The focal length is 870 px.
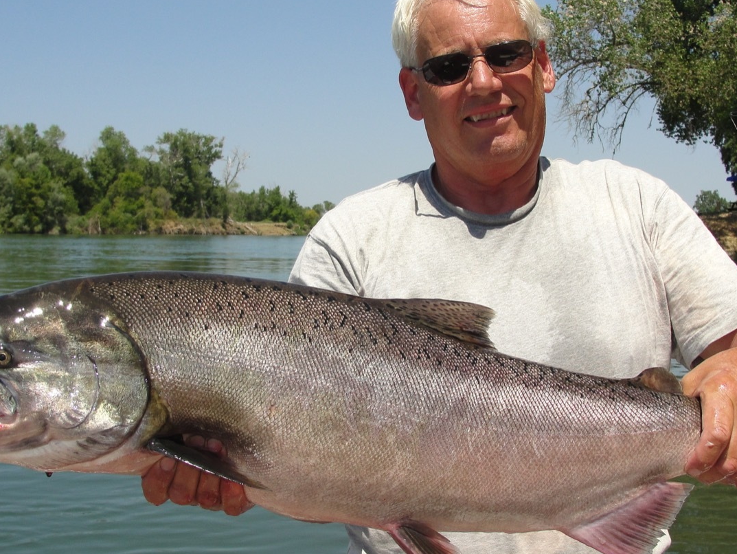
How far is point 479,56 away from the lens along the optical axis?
3109mm

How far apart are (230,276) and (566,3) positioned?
32.7 metres

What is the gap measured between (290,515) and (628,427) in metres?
1.07

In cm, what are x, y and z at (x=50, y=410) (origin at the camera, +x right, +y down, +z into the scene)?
(-93, 39, 255)

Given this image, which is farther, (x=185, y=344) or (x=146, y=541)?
(x=146, y=541)

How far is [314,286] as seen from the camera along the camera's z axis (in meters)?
2.98

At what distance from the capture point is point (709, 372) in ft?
8.32

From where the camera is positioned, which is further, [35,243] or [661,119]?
[35,243]

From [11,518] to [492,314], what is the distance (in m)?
6.34

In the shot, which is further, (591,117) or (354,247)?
(591,117)

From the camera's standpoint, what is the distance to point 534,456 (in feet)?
8.45

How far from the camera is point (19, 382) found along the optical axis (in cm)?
258

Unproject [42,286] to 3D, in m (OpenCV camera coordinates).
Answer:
(-1.01, 0.03, 2.71)

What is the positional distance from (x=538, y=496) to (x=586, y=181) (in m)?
1.15

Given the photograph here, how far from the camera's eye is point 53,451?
2563 millimetres

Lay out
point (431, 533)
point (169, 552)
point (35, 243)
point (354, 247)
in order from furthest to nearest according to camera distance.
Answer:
point (35, 243) > point (169, 552) > point (354, 247) > point (431, 533)

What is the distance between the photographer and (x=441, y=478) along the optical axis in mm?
2550

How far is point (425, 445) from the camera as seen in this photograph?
2.56 metres

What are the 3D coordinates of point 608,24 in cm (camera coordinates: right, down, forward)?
(904, -951, 3260)

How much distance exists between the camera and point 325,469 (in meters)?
2.53

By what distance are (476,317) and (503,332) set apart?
0.18m

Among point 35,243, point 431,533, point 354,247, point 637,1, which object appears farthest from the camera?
point 35,243

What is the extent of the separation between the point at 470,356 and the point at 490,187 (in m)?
0.67
